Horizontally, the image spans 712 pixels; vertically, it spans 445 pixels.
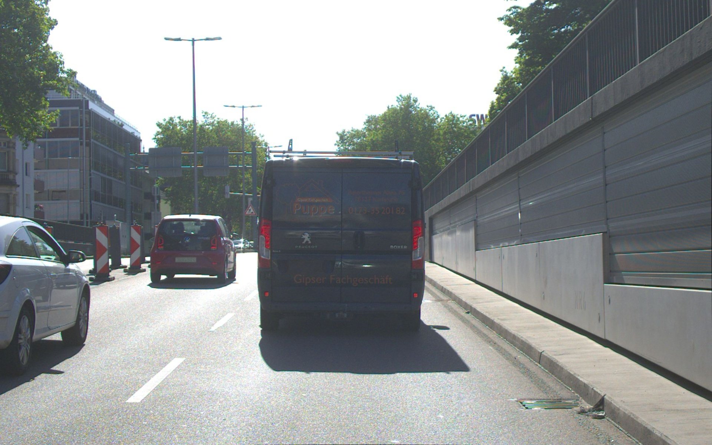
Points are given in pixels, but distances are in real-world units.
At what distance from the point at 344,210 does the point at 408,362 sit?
2.60m

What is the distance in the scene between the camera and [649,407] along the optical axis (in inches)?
352

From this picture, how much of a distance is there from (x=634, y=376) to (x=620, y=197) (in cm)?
234

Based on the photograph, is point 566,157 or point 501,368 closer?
point 501,368

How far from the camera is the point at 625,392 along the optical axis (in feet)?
31.9

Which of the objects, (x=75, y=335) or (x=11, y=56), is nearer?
(x=75, y=335)

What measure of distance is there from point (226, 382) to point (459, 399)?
7.19ft

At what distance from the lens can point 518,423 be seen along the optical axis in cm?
918

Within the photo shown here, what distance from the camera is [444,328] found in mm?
16720

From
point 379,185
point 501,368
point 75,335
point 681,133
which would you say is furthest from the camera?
point 379,185

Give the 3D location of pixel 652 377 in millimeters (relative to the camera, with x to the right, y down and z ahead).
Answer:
(2472, 1311, 10495)

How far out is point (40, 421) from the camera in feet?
29.7

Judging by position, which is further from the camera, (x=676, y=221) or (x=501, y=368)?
(x=501, y=368)

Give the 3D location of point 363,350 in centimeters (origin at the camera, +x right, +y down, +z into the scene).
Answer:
(10, 144, 1389)

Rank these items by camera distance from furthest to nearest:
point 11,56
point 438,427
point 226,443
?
1. point 11,56
2. point 438,427
3. point 226,443

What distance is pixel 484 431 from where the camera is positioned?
8.77m

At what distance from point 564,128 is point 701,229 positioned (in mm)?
7298

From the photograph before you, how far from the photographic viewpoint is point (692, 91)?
962 cm

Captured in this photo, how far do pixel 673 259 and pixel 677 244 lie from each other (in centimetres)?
16

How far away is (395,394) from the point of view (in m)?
10.6

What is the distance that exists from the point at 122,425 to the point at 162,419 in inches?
15.6

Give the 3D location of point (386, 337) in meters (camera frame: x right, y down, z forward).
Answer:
(0.40, 1.44, 15.37)

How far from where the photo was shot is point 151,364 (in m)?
12.4
